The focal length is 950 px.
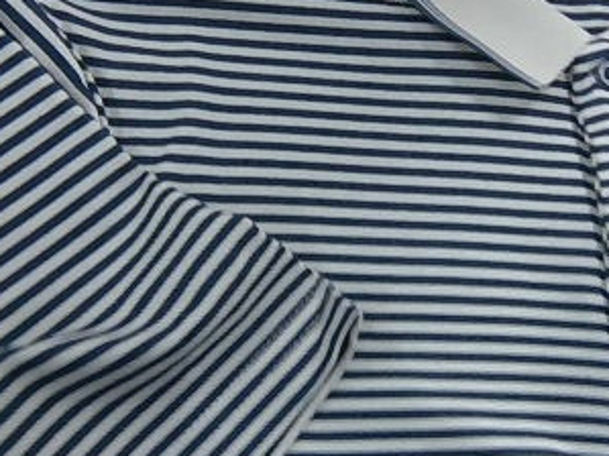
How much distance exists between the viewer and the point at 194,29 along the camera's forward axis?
318mm

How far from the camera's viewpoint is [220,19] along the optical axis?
32.0 centimetres

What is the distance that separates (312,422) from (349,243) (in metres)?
0.057

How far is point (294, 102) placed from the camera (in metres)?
0.317

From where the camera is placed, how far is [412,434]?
0.941 feet

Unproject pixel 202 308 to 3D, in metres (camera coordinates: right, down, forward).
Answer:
(-0.030, 0.024, 0.287)

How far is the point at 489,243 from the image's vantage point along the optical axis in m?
0.312

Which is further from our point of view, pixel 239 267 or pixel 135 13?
pixel 135 13

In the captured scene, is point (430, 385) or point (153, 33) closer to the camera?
point (430, 385)

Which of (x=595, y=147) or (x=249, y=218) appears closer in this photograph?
(x=249, y=218)

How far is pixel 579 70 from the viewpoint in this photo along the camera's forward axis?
0.331m

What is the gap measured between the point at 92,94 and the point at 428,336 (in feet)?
0.420

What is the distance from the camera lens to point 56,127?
29.2 cm

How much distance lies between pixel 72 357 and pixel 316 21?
13.5 centimetres

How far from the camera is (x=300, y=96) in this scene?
31.8 cm

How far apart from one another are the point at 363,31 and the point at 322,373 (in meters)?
0.118

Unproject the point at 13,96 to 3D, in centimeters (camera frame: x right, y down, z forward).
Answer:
(-8.5, -3.9, 29.2)

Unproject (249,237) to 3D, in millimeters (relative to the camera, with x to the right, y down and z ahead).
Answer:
(-17, 3, 295)

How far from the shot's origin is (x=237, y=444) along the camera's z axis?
0.909ft

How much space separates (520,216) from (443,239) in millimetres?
30

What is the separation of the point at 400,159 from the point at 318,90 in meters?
0.036
